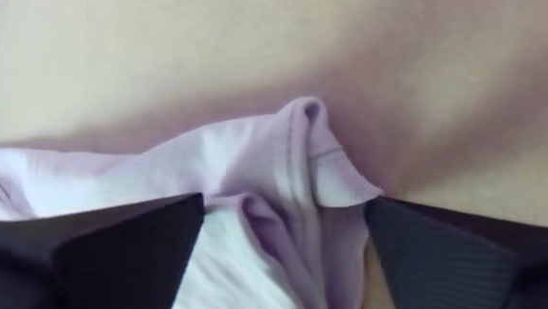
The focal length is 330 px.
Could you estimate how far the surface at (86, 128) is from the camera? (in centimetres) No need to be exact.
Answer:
19 centimetres
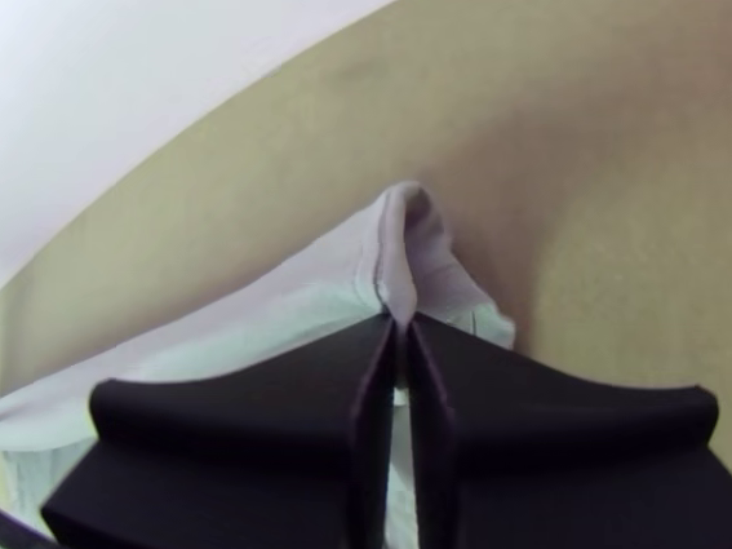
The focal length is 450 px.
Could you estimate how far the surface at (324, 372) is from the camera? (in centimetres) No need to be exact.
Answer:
6 centimetres
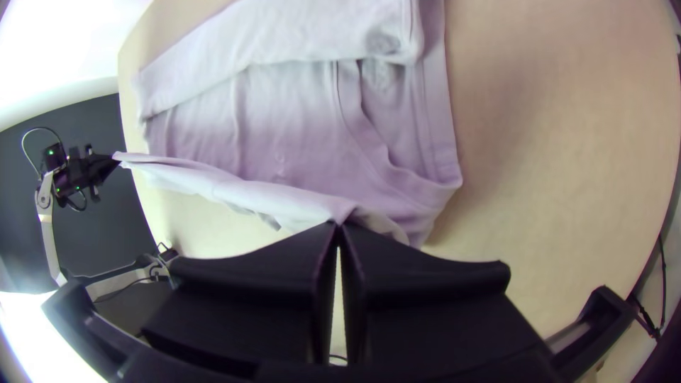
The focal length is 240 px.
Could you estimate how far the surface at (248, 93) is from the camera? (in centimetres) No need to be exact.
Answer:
24 centimetres
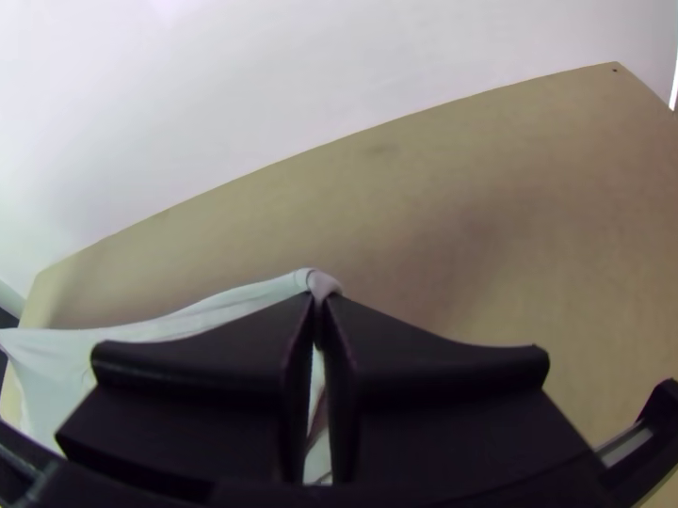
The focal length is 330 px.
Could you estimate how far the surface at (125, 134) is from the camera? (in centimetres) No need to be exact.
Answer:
31 centimetres
